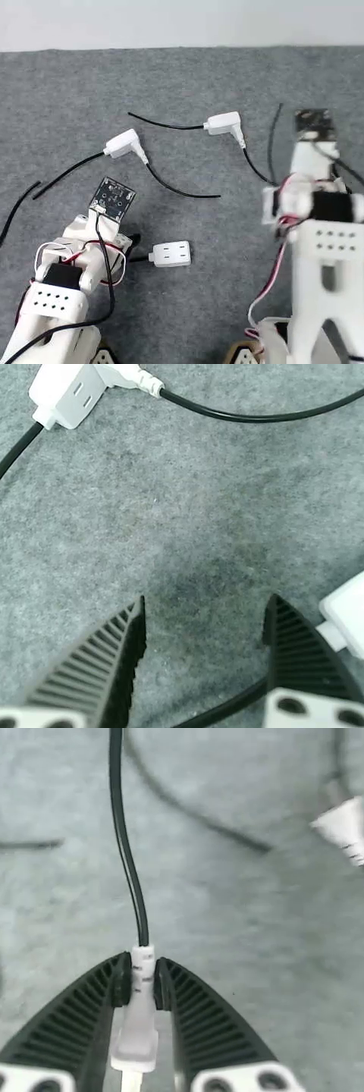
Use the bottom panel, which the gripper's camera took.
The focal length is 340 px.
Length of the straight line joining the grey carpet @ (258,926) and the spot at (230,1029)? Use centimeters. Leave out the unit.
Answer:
13.2
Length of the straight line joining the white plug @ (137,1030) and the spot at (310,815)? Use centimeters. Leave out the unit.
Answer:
17.2
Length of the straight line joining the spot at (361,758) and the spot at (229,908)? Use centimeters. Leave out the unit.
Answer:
12.5
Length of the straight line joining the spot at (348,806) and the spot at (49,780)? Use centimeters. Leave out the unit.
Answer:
18.8
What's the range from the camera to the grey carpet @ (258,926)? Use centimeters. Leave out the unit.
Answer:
22.1
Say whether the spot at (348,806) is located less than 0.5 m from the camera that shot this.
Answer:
Yes.
